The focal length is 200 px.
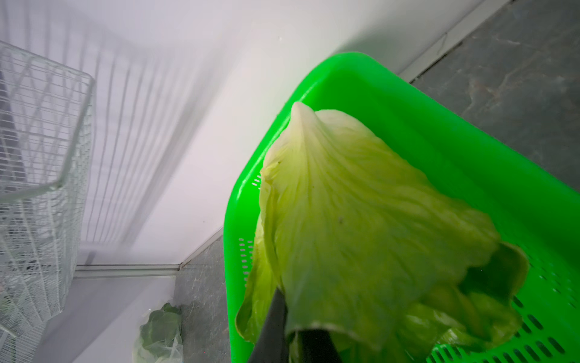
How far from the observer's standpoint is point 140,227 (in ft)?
1.617

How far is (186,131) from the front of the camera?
28.3cm

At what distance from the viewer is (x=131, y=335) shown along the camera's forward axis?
0.644 metres

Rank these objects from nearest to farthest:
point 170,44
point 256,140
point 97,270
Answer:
1. point 170,44
2. point 256,140
3. point 97,270

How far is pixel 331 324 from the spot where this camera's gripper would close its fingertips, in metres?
0.034

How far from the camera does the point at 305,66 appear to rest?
23.2 centimetres

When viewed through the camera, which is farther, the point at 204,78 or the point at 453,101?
the point at 204,78

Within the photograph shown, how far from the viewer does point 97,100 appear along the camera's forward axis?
235mm

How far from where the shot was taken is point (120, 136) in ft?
0.911

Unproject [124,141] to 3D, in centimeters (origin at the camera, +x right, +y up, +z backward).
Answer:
(-23.5, 4.6, -28.4)

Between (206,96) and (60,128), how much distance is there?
0.521ft

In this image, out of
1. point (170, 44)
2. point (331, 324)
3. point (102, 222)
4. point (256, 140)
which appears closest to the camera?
point (331, 324)

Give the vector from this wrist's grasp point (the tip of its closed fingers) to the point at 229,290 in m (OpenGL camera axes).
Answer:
(-0.072, -0.072, -0.139)

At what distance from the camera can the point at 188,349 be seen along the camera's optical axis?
0.520 metres

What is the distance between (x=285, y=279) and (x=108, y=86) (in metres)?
0.280

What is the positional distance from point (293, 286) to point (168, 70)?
241mm

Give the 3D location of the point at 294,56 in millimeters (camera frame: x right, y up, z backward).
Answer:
(4, 122, -222)

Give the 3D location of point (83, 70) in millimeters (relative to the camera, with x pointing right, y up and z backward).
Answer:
(-212, 101, -206)

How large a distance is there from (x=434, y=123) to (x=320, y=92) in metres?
0.115

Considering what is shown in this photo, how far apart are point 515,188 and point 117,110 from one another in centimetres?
35.8

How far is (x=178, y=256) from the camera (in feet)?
2.303

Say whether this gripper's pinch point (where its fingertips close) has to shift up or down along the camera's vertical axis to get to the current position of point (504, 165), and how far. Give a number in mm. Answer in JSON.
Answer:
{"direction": "up", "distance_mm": 55}

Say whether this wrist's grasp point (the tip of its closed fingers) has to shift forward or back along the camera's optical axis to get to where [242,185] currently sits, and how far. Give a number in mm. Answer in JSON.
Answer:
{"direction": "forward", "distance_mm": 180}

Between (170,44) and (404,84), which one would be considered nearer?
(404,84)

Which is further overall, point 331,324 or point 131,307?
point 131,307

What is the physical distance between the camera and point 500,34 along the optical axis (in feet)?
0.589

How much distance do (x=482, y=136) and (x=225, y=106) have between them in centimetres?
24.8
